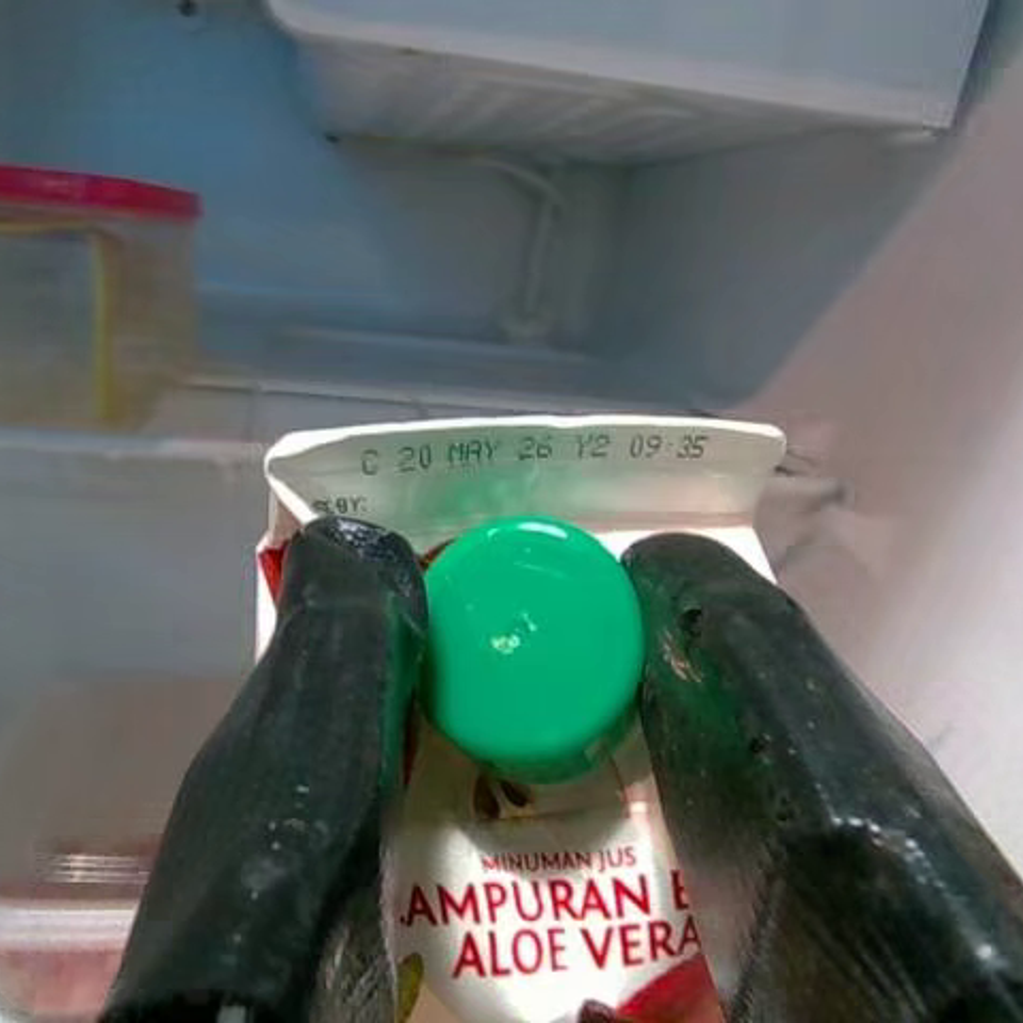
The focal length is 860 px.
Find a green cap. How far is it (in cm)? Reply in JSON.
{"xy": [533, 608], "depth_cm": 9.0}
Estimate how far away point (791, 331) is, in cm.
28.2
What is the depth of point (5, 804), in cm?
27.4
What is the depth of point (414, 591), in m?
0.09
